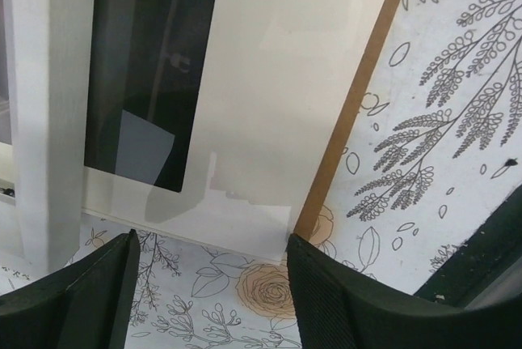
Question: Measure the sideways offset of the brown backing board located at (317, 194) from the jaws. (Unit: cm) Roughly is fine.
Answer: 4 cm right

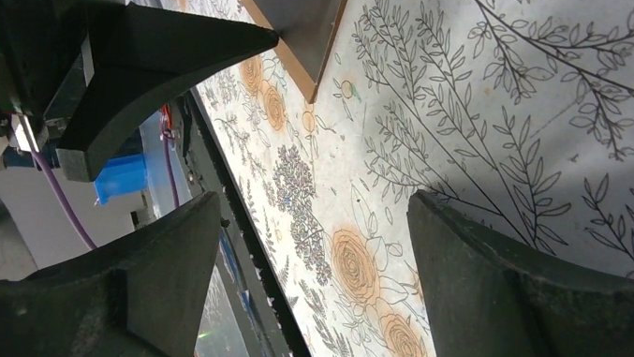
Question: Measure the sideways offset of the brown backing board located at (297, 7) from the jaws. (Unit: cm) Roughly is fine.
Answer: 1 cm left

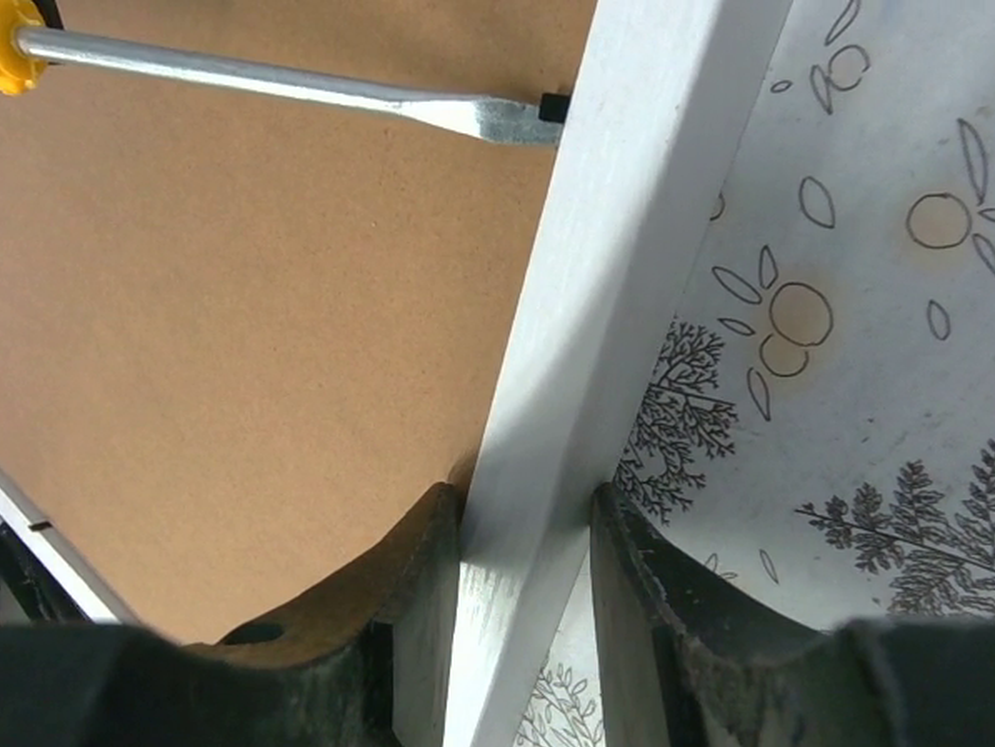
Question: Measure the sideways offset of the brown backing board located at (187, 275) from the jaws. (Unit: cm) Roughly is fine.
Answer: 10 cm left

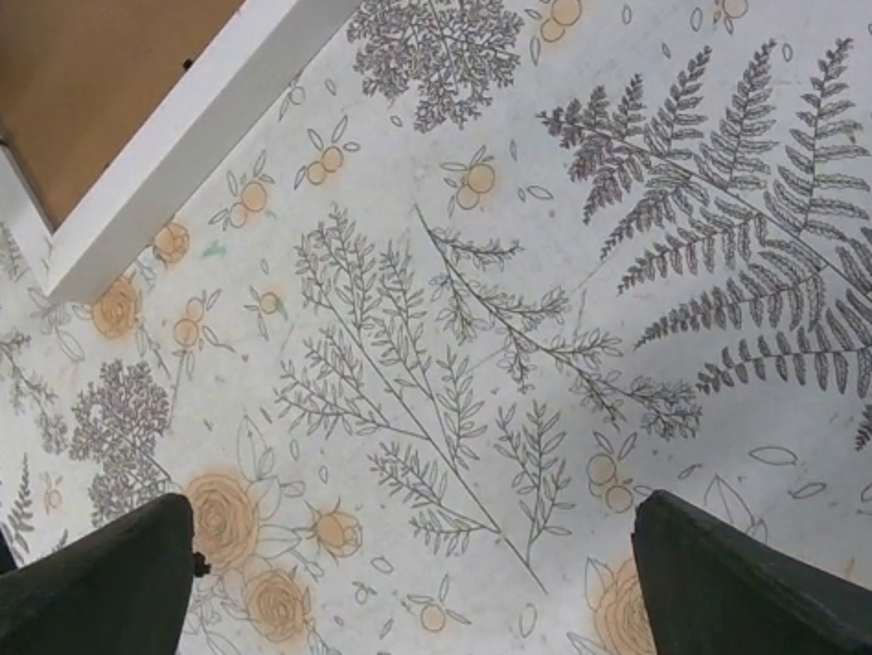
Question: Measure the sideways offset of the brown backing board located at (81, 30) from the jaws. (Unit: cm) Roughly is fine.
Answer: 15 cm left

